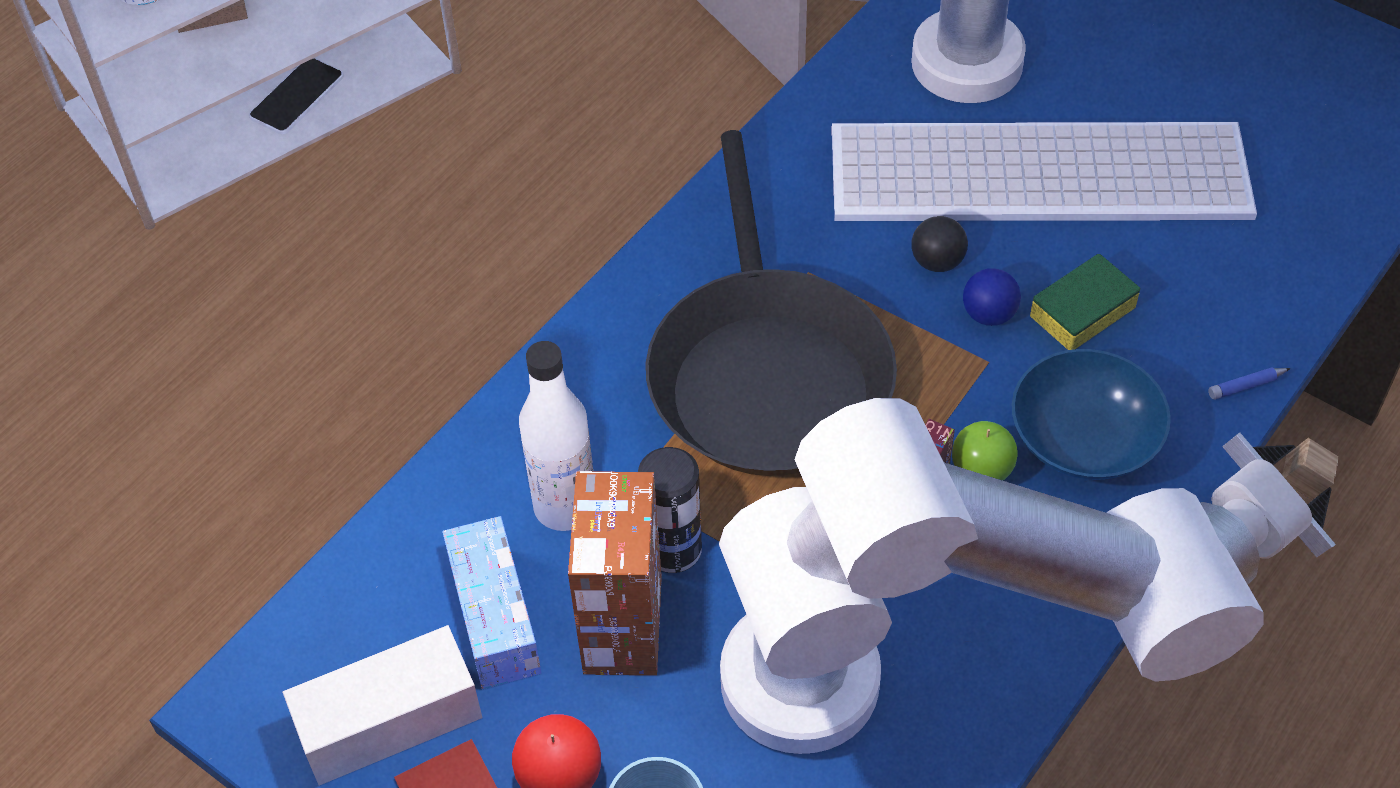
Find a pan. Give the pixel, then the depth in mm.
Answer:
(763,353), 1907 mm

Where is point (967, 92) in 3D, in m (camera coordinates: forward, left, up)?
(2.090, -0.289, 0.326)

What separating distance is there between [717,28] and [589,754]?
176.0 cm

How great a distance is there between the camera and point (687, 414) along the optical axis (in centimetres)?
186.5

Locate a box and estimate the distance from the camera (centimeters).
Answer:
(616, 572), 156.6 centimeters

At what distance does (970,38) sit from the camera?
2.061 metres

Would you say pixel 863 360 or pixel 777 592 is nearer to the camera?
pixel 777 592

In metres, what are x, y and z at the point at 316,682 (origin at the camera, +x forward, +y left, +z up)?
(1.638, 0.325, -0.245)

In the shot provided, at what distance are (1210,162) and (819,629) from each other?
80.6 centimetres

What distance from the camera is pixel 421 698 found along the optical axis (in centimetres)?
162.7

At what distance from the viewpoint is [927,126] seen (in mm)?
2069

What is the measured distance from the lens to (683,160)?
2.947m

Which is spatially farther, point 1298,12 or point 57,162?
point 57,162

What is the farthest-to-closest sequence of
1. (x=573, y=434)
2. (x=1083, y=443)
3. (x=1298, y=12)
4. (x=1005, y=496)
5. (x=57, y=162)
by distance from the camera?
(x=57, y=162), (x=1298, y=12), (x=1083, y=443), (x=573, y=434), (x=1005, y=496)

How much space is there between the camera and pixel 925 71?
6.889 feet

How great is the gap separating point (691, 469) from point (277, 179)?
4.835ft

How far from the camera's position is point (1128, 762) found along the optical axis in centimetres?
234.8

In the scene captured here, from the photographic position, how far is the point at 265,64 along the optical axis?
285.0cm

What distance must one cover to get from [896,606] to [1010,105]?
643 millimetres
